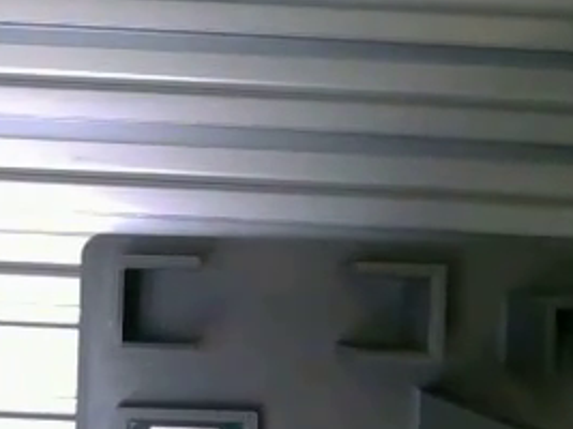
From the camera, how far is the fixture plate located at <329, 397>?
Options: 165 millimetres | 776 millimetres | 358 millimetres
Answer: 358 millimetres
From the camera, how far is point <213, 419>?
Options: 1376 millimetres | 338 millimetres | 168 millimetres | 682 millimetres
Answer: 338 millimetres
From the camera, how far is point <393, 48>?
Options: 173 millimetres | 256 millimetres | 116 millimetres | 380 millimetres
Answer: 380 millimetres
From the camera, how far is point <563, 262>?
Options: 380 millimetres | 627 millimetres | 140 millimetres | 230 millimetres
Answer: 380 millimetres
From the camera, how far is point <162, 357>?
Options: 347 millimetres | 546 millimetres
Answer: 347 millimetres
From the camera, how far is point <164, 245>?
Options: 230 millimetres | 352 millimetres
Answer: 352 millimetres
